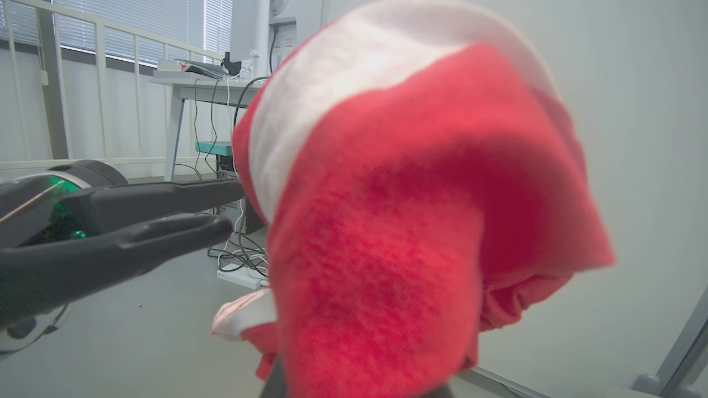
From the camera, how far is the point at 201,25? 184.2cm
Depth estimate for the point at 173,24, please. 173.0cm
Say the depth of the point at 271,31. 114.3cm
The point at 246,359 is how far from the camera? 69.7cm
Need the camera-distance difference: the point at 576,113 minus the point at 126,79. -125.3cm
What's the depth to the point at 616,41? 45.2cm
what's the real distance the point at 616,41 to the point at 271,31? 115.5cm
